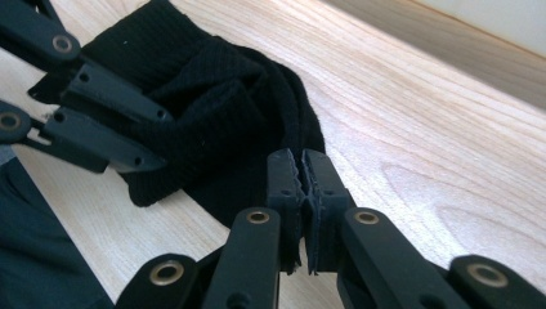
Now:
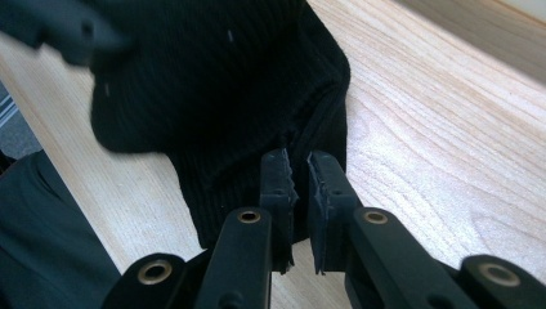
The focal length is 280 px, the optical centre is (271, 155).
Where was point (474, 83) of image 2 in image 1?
[381, 57]
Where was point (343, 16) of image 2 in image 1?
[274, 12]
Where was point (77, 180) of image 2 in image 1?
[40, 172]
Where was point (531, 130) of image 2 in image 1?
[426, 91]
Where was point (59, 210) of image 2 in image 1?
[27, 212]
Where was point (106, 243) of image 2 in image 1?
[65, 226]
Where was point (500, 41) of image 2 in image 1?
[399, 23]
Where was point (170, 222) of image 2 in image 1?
[124, 199]
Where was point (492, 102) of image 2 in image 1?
[396, 71]
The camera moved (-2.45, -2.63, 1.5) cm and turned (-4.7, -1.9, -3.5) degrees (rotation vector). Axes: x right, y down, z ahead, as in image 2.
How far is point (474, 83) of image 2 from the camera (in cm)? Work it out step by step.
Match in image 1: (381, 57)
Lens distortion: small
Without the rotation = (381, 57) rotated by (4.7, 1.9, 3.5) degrees = (402, 36)
Shift in x = 402 - 474 = -72 px
Pixels from centre = 402 - 271 = 131 px
Depth = (focal length · move right - pixels from centre · move ahead) / shift = (280 · (-2.45) - 131 · 1.5) / (-72) = (-686 - 196.5) / (-72) = -882.5 / (-72) = 12.3 cm
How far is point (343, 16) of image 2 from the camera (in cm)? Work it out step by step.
Match in image 1: (274, 12)
Lens distortion: small
Without the rotation = (274, 12) rotated by (4.7, 1.9, 3.5) degrees = (294, -18)
Shift in x = 294 - 343 = -49 px
Pixels from centre = 294 - 271 = 23 px
Depth = (focal length · move right - pixels from centre · move ahead) / shift = (280 · (-2.45) - 23 · 1.5) / (-49) = (-686 - 34.5) / (-49) = -720.5 / (-49) = 14.7 cm
